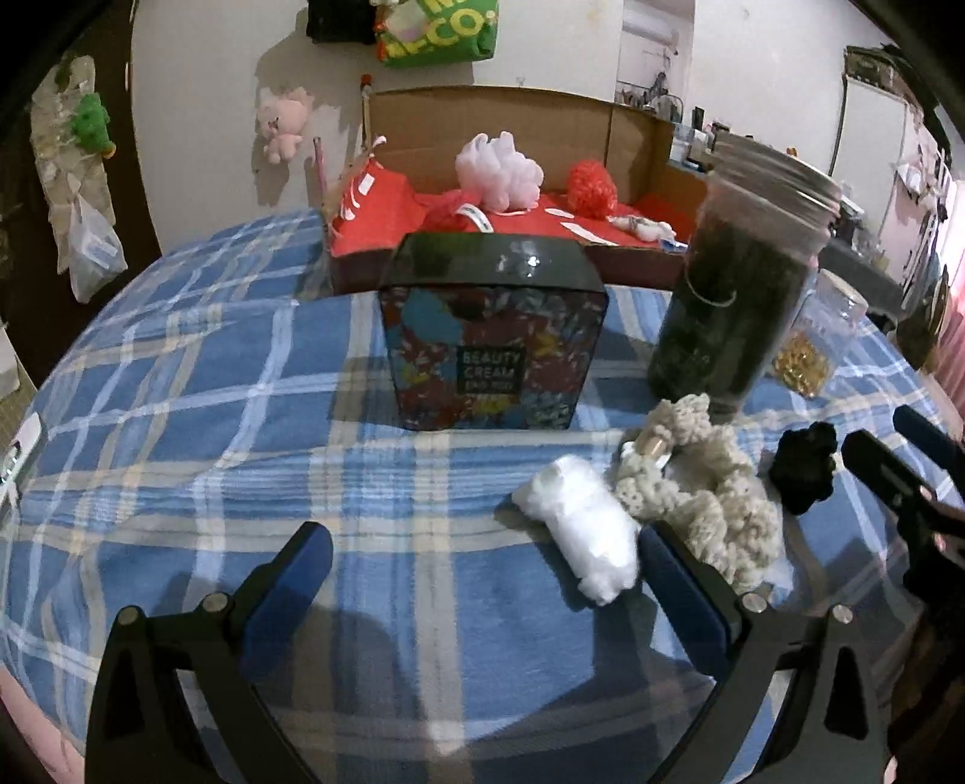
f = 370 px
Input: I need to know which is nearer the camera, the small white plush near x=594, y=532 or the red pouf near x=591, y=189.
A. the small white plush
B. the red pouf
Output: A.
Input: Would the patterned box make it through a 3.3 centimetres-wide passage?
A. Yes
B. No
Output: B.
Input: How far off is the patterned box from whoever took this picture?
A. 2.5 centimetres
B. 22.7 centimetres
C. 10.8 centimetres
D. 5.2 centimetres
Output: C.
